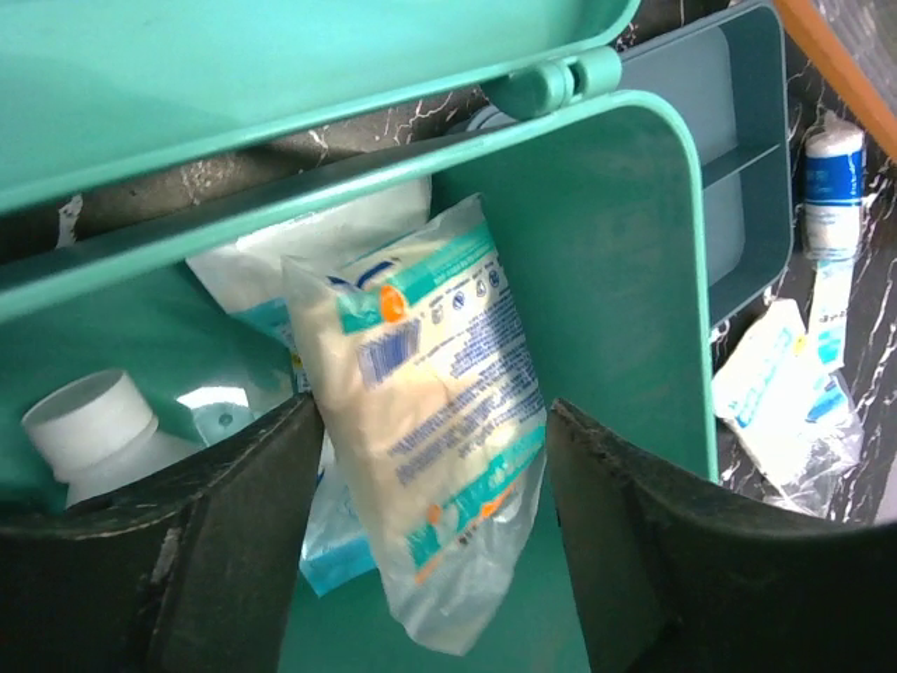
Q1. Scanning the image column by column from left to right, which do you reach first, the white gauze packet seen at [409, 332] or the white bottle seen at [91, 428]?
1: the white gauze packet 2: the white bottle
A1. 2: the white bottle

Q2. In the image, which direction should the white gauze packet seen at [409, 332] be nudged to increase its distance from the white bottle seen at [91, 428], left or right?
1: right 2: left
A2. 1: right

